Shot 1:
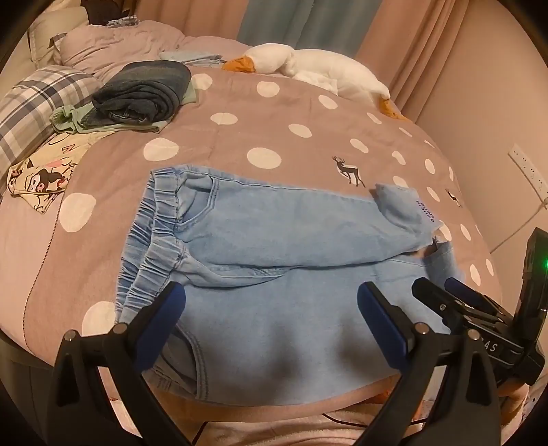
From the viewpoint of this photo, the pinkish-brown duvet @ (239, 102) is 501 millimetres away.
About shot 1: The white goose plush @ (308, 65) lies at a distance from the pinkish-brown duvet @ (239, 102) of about 425 millimetres.
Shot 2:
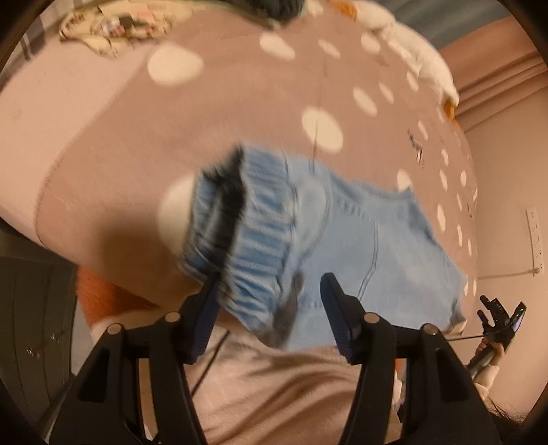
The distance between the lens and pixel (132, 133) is 135 millimetres.
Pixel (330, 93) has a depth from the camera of 279 millimetres.
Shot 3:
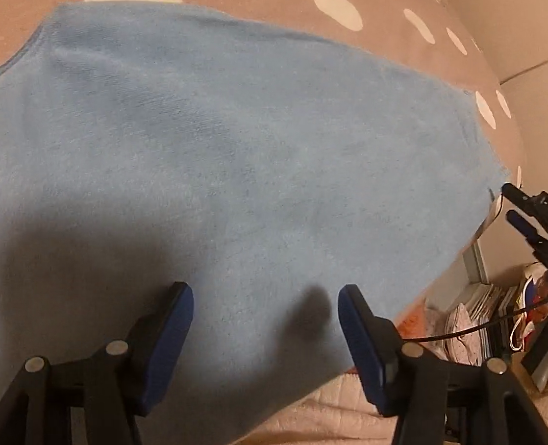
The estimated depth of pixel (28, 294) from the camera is 82 millimetres.
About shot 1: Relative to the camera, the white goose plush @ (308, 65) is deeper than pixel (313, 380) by 496 millimetres.
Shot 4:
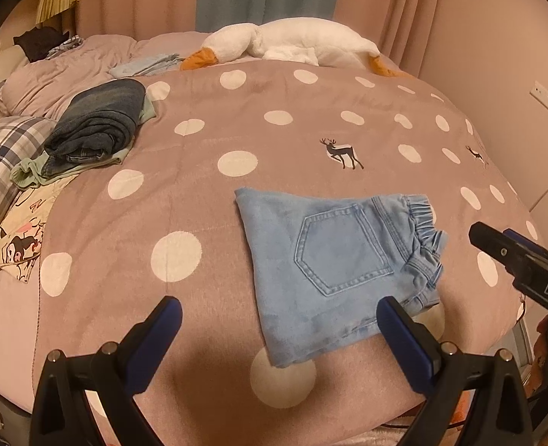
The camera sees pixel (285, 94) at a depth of 524 millimetres.
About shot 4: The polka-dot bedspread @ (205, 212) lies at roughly 306 millimetres from the camera.
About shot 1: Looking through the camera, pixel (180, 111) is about 416 millimetres away.
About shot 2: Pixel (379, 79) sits 427 millimetres from the camera.
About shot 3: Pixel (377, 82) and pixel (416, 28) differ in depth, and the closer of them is pixel (377, 82).
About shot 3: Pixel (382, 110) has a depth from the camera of 208 millimetres.
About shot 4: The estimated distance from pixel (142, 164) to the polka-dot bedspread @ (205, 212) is 180 millimetres.
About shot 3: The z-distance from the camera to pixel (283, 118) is 159 millimetres.
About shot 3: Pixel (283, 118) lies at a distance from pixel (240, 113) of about 26 millimetres.
